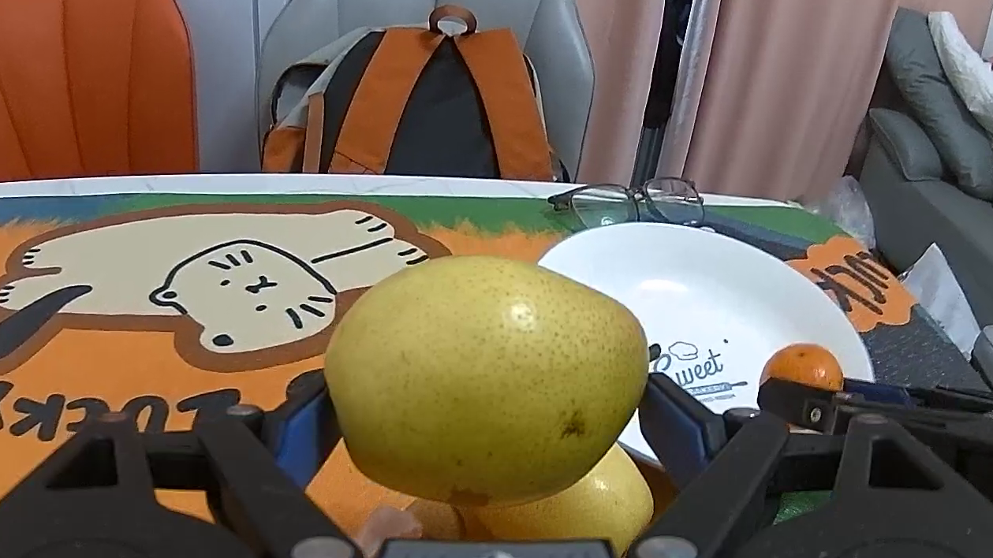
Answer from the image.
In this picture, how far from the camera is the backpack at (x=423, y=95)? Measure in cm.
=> 70 centimetres
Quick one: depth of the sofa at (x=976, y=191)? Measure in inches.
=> 57 inches
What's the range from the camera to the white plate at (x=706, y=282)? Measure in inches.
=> 14 inches
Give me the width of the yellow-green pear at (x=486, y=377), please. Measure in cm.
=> 7 centimetres
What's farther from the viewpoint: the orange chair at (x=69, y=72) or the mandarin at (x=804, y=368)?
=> the orange chair
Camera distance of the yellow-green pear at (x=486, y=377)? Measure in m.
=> 0.11 metres
